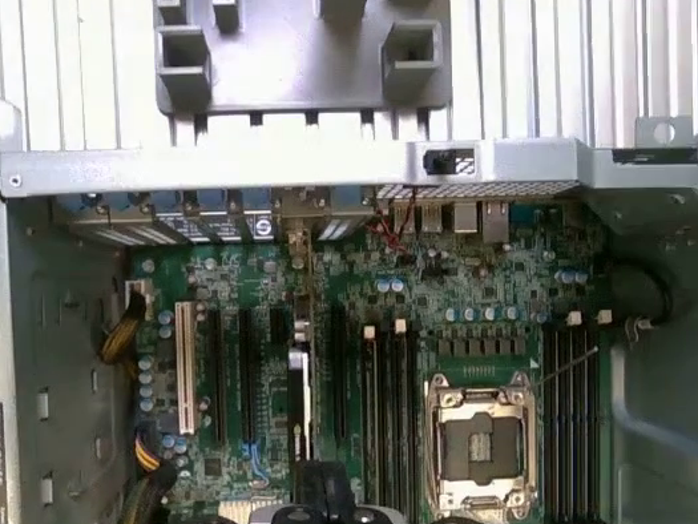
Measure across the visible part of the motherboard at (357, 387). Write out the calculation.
Real size ≈ 31.7 cm
Opposite edges: (138, 391), (608, 383)
Apparent size = √((608 − 138)² + (391 − 383)²) = 470 px
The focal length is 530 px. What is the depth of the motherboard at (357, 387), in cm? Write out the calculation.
Depth = focal length × real size ÷ apparent size = 530 × 31.7 ÷ 470 = 35.7 cm
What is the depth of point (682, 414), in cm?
29.8
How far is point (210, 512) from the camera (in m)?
0.356
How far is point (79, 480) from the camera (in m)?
0.268
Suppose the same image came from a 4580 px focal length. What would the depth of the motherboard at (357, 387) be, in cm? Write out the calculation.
Depth = focal length × real size ÷ apparent size = 4580 × 31.7 ÷ 470 = 308.9 cm
